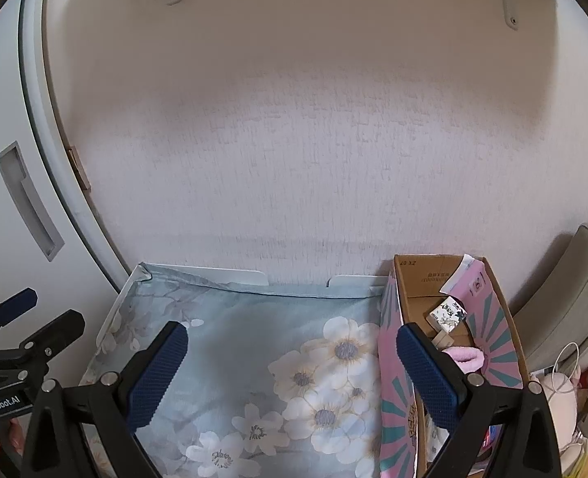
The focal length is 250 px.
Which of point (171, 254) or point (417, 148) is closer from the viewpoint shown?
point (417, 148)

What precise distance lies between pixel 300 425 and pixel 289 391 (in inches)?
1.91

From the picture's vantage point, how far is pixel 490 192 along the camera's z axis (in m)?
0.254

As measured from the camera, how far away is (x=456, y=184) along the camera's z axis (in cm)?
25.8

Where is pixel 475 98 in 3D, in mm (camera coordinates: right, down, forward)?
(195, -153, 186)

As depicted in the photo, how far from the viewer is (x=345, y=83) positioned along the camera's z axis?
0.703 ft

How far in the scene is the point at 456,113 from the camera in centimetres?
20.4

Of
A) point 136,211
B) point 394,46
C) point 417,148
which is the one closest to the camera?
point 394,46

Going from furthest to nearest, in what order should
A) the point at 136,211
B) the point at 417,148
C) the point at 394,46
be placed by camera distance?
the point at 136,211 > the point at 417,148 > the point at 394,46

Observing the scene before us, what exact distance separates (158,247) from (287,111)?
0.329m

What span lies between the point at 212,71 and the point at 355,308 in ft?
1.247

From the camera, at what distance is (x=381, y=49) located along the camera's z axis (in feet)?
0.600

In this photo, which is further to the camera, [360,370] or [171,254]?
[171,254]

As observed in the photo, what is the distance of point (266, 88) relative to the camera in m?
0.230

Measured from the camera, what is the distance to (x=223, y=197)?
1.072 ft

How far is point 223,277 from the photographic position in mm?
428

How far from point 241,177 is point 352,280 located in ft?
0.748

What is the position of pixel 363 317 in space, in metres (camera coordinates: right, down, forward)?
(0.108, 0.120, 0.363)

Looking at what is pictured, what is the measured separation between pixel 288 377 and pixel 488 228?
1.165ft

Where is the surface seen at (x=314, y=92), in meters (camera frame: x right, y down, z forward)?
(0.021, -0.150, 0.227)

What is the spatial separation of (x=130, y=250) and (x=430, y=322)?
1.821ft

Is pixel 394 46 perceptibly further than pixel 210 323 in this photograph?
No

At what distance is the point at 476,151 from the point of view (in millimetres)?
225
